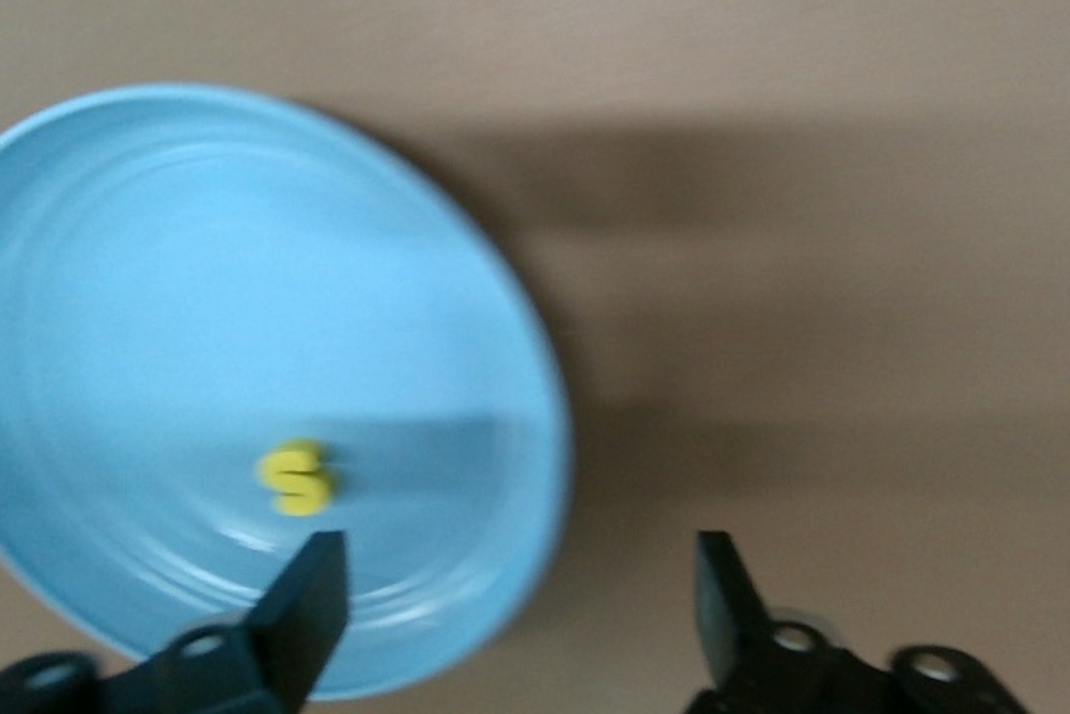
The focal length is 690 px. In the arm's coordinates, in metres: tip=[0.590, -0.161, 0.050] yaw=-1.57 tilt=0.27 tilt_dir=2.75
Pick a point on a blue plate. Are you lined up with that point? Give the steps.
Blue plate: at (150, 302)
Going straight down, the gripper lands at: (541, 473)
Offset right in the picture ~ -0.120 m
Offset up in the picture ~ 0.044 m
Picture right, in the arm's axes = (cos(yaw), sin(yaw)) = (cos(-1.57), sin(-1.57)) = (0.001, -1.000)
Picture up, in the arm's axes = (-sin(yaw), cos(yaw)) = (1.000, 0.001)
Move = offset right * picture right + offset up * picture up = -0.120 * (0.001, -1.000) + 0.044 * (1.000, 0.001) = (0.044, 0.120) m
Target = tip + move = (0.590, -0.161) + (0.044, 0.120) = (0.634, -0.041) m
Length of the move = sqrt(0.044**2 + 0.120**2) = 0.128 m
Lined up (within 0.02 m)? 0.128 >= 0.02, so no
